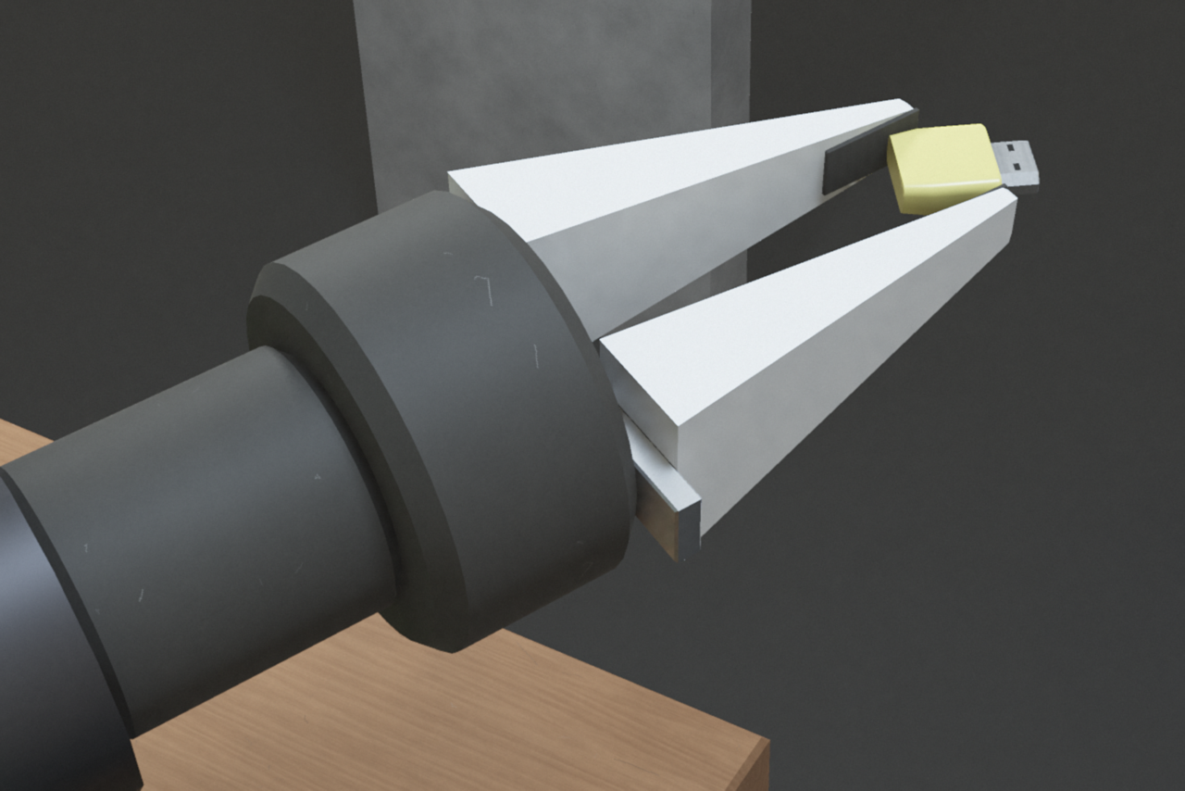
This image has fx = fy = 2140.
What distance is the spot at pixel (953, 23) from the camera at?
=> Approximately 220.3 centimeters.
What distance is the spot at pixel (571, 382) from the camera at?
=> 38.2 centimeters.
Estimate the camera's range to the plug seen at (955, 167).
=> I'd estimate 45.5 centimeters.
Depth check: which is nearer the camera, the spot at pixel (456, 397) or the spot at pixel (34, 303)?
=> The closer one is the spot at pixel (456, 397).
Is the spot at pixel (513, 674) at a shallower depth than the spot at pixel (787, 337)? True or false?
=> false
